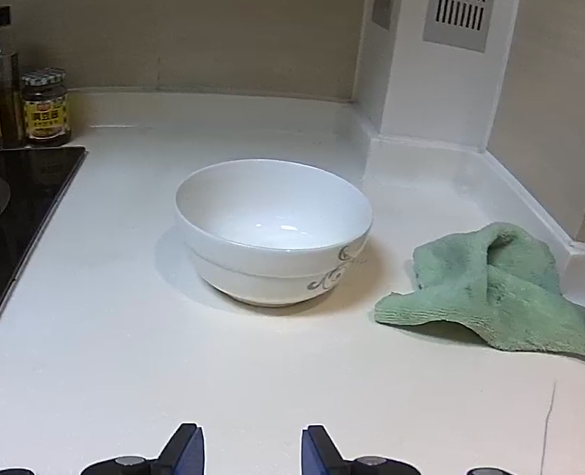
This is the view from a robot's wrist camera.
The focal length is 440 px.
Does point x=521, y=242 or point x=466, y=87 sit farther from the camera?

Probably point x=466, y=87.

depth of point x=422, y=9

Maybe 519 mm.

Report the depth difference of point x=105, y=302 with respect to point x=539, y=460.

Point x=105, y=302 sits 82 mm further back.

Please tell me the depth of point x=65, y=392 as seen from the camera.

252 mm.

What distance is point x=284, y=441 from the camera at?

The depth is 252 mm.

